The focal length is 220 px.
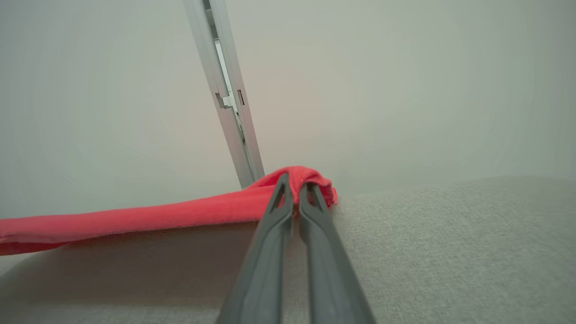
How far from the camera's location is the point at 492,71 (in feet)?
1.492

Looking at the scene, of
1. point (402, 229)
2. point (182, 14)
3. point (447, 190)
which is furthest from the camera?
point (182, 14)

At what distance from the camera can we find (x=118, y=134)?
0.568 m

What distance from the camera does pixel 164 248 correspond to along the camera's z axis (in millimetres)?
253

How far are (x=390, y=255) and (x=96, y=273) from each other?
1.007ft

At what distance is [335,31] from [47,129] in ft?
2.561

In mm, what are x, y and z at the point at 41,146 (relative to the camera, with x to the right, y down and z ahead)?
(-699, -43, 596)

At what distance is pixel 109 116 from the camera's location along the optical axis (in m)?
0.549

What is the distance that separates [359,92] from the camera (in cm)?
49.1

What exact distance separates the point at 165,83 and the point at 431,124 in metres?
0.623

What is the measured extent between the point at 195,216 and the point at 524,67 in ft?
2.241

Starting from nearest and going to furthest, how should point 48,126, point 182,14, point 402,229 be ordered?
point 402,229
point 182,14
point 48,126

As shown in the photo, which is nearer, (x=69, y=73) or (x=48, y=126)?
(x=69, y=73)

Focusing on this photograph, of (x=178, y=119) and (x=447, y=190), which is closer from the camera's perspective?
(x=447, y=190)

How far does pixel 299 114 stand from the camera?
1.709 ft

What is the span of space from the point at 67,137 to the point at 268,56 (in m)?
0.592

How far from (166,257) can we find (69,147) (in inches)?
23.95

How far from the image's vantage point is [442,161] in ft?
1.791

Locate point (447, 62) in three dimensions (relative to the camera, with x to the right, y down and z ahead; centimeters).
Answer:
(33.4, -20.7, 45.4)

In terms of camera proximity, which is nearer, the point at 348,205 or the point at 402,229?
the point at 402,229

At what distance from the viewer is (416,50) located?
449 millimetres

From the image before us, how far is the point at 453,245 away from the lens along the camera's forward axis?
199 millimetres

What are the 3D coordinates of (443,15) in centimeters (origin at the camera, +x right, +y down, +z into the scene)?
(30.4, -28.6, 42.1)
